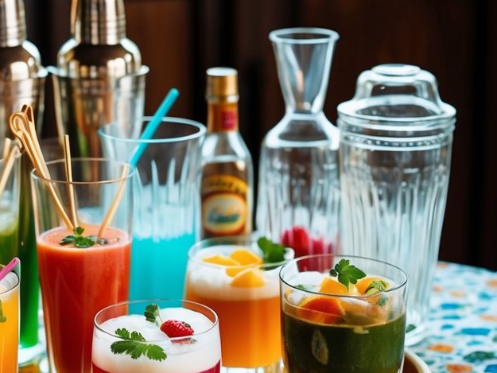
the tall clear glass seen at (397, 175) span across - 9cm
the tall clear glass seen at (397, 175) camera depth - 153cm
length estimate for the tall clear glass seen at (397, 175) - 22cm
